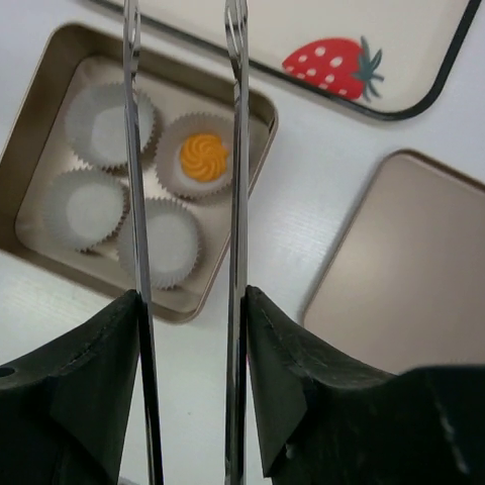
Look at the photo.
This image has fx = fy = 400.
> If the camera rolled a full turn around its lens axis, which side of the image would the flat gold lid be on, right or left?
right
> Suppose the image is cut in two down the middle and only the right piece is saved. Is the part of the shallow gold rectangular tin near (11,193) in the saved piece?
no
